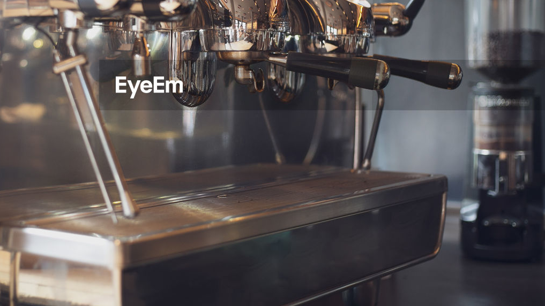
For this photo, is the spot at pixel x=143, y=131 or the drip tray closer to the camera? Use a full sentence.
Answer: Of the spot at pixel x=143, y=131 and the drip tray, the lower depth value goes to the drip tray.
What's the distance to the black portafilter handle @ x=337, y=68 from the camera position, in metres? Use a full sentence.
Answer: The estimated depth of the black portafilter handle @ x=337, y=68 from the camera is 1.164m.
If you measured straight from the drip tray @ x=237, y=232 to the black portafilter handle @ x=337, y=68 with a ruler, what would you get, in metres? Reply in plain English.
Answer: Straight-line distance, the drip tray @ x=237, y=232 to the black portafilter handle @ x=337, y=68: 0.211m.
